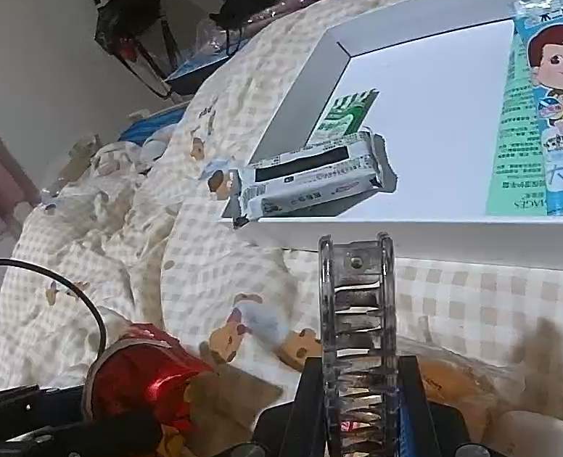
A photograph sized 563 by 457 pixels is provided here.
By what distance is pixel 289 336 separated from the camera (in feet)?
0.757

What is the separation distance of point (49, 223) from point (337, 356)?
2.061 feet

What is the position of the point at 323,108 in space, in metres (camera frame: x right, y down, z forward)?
(0.033, -0.098, 0.357)

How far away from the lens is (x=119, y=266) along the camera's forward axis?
52.1cm

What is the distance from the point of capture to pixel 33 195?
1.462m

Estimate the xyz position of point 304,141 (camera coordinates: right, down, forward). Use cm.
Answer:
(1.7, -6.8, 34.6)

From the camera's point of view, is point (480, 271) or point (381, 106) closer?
point (480, 271)

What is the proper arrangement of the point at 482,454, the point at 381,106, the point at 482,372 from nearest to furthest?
the point at 482,454, the point at 482,372, the point at 381,106

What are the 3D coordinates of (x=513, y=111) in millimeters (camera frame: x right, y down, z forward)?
(110, -59, 191)

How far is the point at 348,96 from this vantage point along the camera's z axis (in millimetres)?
339

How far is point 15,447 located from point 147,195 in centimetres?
48.1

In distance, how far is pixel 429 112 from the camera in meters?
0.263

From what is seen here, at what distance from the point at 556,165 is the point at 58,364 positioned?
0.398m

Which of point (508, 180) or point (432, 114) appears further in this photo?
point (432, 114)

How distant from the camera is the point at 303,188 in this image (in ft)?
0.848

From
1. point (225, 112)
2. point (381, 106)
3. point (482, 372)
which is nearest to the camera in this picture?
point (482, 372)

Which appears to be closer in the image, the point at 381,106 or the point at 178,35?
the point at 381,106

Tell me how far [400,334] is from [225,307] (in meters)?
0.105

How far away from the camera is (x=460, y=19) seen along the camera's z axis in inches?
11.03

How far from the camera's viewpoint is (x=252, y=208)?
0.877 feet

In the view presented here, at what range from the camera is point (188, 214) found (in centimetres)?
39.1

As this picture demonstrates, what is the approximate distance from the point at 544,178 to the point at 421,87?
13.8 cm

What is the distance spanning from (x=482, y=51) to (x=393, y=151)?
3.70 inches
